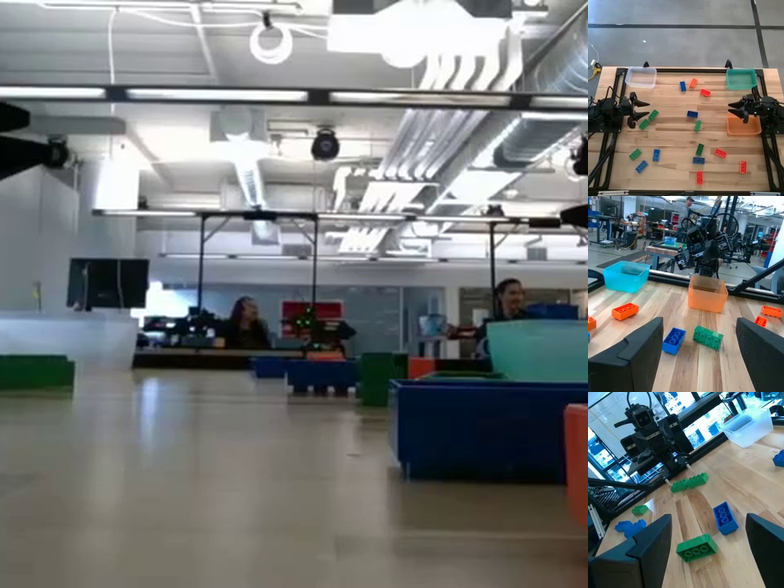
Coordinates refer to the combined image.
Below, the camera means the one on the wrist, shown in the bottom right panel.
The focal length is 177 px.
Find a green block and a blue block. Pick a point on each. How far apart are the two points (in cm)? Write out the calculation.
Green block: at (696, 546), depth ≈ 29.6 cm
Blue block: at (724, 517), depth ≈ 32.4 cm
Offset in the image plane ≈ 6.8 cm
Depth offset = 32.4 - 29.6 = 2.8 cm
Distance = √(offset in the image plane² + depth offset²) = √(6.8² + 2.8²) = 7.4 cm
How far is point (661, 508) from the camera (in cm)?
56.8
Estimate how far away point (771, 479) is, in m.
0.373
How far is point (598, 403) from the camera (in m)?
2.937
